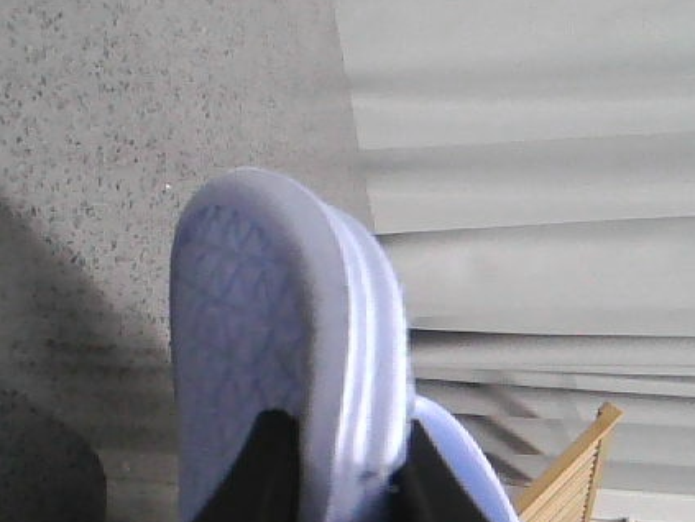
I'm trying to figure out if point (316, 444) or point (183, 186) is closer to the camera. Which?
point (316, 444)
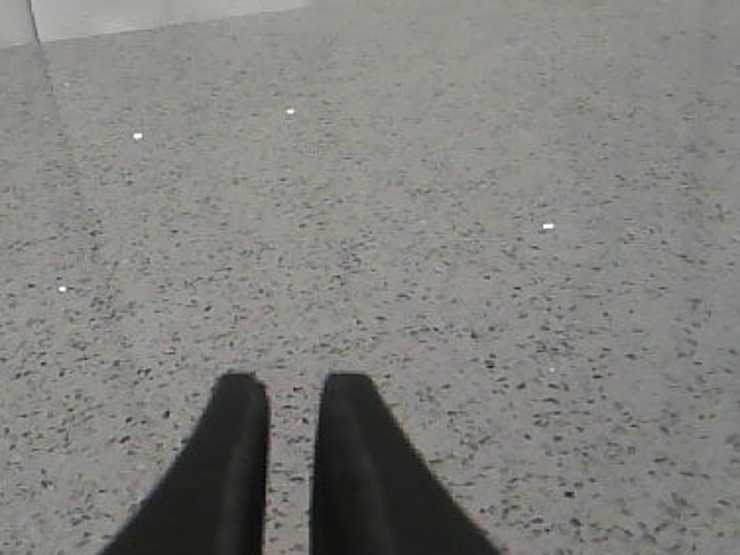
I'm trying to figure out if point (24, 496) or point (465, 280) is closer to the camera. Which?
point (24, 496)
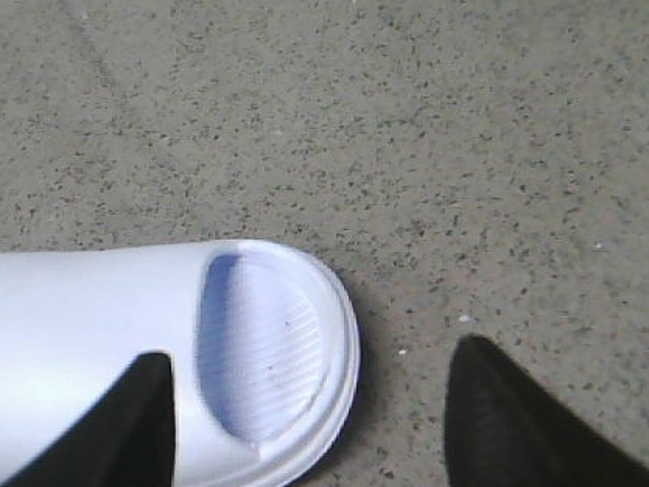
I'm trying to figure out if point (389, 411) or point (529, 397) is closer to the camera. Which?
point (529, 397)
